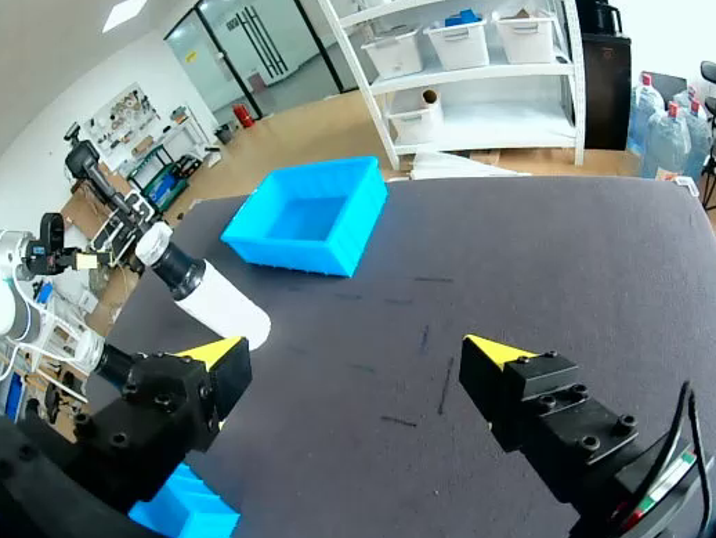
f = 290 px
Operator: Which is nearer in depth, the point at (441, 242) or the point at (499, 21)?
Robot: The point at (441, 242).
Operator: please estimate depth for the point at (427, 269)
(Unit: centimetres)
Robot: 34 cm.
Operator: If you stretched a string from the point at (499, 21) straight to the point at (279, 31), how long would it be? (Unit: centimetres)
Robot: 302 cm.
Operator: How far from the camera would you say the point at (165, 145) is? (Unit: centimetres)
Robot: 337 cm.
